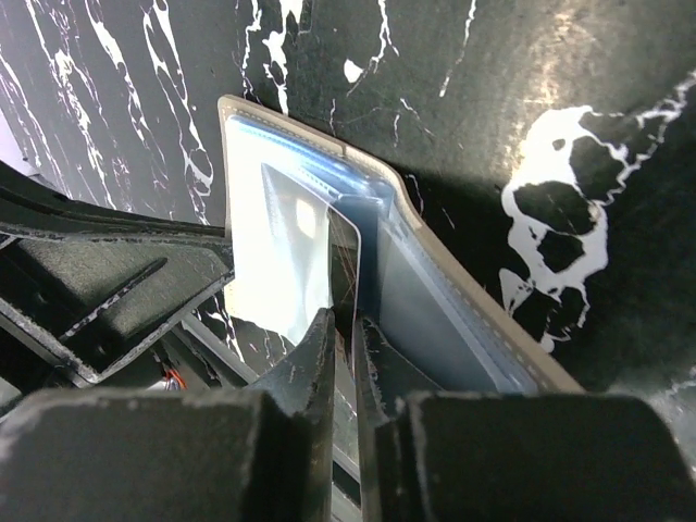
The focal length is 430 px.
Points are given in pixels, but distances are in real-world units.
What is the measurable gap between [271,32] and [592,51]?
9.0 cm

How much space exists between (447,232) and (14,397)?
0.165m

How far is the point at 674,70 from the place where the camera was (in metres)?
0.069

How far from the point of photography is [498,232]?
0.344 ft

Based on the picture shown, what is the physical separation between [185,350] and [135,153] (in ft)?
0.556

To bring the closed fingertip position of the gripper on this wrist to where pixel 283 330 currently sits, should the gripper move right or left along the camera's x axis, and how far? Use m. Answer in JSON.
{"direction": "left", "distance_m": 0.027}

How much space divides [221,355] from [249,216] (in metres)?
0.178

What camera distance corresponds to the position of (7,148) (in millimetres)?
472

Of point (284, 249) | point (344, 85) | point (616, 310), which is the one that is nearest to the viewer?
point (616, 310)

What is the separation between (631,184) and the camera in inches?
3.17

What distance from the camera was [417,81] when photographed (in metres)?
0.101

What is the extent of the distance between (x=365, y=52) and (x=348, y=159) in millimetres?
29

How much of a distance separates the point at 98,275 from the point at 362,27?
0.137 metres

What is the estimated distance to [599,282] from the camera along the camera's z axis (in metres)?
0.093

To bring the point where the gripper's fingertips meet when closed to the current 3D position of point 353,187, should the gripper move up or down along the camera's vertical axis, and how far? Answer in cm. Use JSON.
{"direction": "up", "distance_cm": 4.1}

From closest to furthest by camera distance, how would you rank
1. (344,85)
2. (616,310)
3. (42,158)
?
(616,310) < (344,85) < (42,158)

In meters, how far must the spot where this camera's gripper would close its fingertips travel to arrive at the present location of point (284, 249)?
0.034

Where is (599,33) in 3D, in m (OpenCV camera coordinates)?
(0.043, -0.040, 0.073)

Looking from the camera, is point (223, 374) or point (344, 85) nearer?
point (344, 85)

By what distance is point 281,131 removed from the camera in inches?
5.46

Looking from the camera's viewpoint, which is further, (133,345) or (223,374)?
(223,374)

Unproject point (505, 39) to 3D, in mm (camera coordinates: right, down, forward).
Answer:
(30, -45, 84)

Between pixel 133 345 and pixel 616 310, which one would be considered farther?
pixel 133 345

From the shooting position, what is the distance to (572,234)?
0.092 meters

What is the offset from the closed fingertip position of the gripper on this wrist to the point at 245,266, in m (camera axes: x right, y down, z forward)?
(-0.041, -0.019, 0.023)

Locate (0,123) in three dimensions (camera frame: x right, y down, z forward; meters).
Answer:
(-0.378, -0.153, 0.453)

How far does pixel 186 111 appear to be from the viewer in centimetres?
18.2
